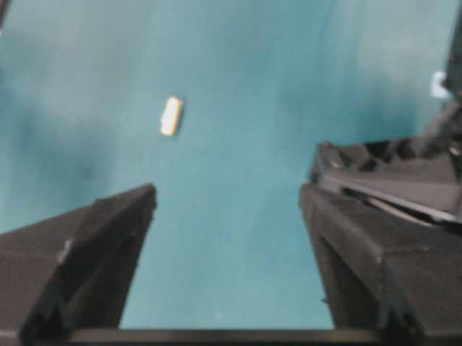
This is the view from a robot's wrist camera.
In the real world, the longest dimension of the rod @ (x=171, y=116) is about three centimetres.
